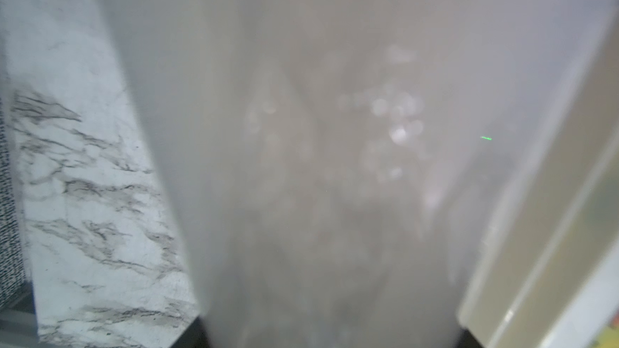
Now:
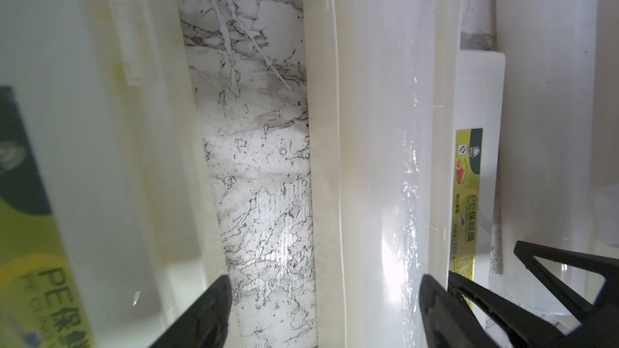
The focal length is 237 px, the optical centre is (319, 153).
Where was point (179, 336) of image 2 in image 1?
on the gripper
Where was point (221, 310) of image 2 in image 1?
on the gripper
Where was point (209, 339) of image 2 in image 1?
on the gripper
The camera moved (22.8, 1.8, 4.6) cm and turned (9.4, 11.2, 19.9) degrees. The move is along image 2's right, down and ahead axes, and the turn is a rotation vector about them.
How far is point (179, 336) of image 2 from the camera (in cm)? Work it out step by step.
Same point in image 1: it moves with the camera, so can't triangulate
Depth by eye ≈ 6.5 cm
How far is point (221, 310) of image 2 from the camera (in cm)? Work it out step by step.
Same point in image 1: it moves with the camera, so can't triangulate
Depth by eye ≈ 8.6 cm
